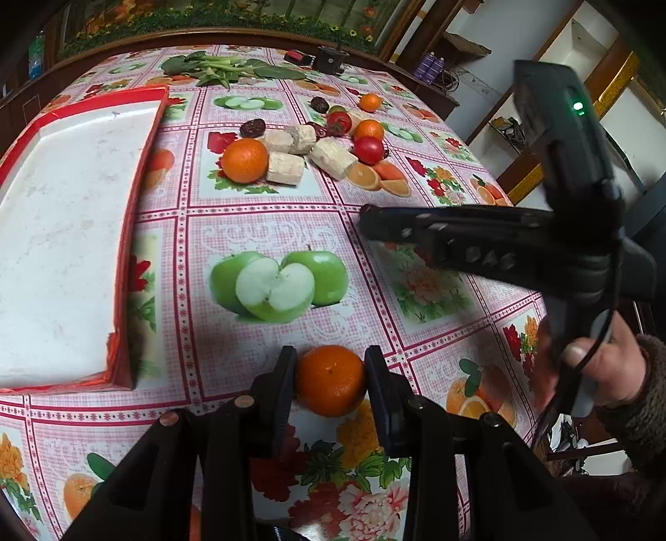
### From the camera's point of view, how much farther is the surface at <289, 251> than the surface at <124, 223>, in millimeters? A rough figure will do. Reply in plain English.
The surface at <289, 251> sits deeper in the scene than the surface at <124, 223>, by 67 millimetres.

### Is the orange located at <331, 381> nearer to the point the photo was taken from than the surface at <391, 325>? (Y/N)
Y.

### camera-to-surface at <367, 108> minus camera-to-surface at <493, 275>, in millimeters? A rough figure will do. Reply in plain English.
From the camera, the surface at <367, 108> is more distant than the surface at <493, 275> by 254 millimetres.

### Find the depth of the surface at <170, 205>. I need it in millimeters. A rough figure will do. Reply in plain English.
The surface at <170, 205> has a depth from the camera of 144 millimetres.

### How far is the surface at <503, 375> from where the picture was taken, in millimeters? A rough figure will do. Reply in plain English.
In camera coordinates, the surface at <503, 375> has a depth of 179 millimetres.

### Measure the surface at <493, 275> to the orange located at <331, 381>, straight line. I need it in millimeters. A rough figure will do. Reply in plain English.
The orange located at <331, 381> lies at a distance from the surface at <493, 275> of about 77 millimetres.

